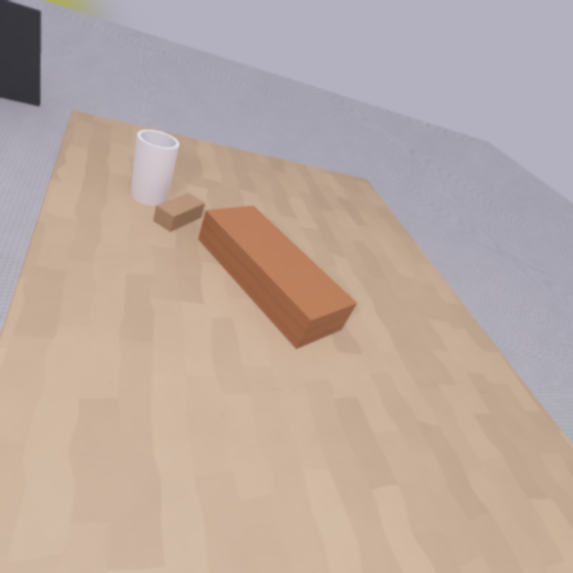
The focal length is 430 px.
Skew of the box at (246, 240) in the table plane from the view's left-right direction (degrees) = 49 degrees
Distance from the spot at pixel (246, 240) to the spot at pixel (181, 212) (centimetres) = 10.6 cm
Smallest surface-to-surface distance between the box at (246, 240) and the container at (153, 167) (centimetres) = 8.5 cm
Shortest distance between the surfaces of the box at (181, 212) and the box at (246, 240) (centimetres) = 3.1 cm
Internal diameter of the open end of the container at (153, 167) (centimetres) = 4.6 cm
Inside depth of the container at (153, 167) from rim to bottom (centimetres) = 8.4 cm
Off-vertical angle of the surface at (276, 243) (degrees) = 90 degrees
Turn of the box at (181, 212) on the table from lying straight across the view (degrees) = 61 degrees
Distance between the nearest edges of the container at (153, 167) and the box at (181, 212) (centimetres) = 2.2 cm
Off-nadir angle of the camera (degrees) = 55 degrees
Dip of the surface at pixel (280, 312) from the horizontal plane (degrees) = 90 degrees
